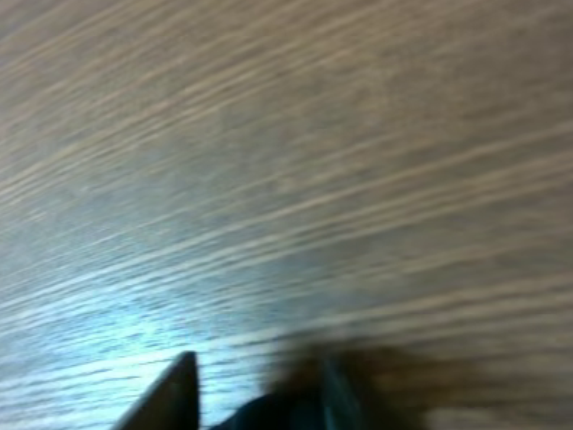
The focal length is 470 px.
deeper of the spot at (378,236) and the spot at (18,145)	The spot at (18,145).
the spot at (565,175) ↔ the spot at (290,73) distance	6.8 centimeters.
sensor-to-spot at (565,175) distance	9.2 centimeters.
